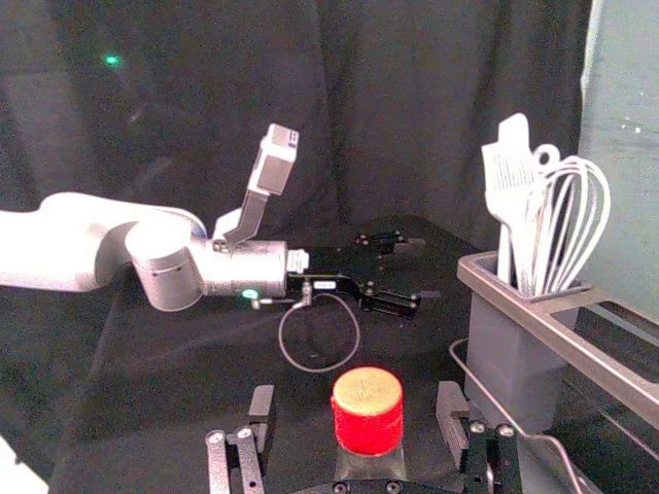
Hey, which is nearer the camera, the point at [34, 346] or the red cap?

the red cap

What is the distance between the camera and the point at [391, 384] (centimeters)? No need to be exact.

approximately 17 cm

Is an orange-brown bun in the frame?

no

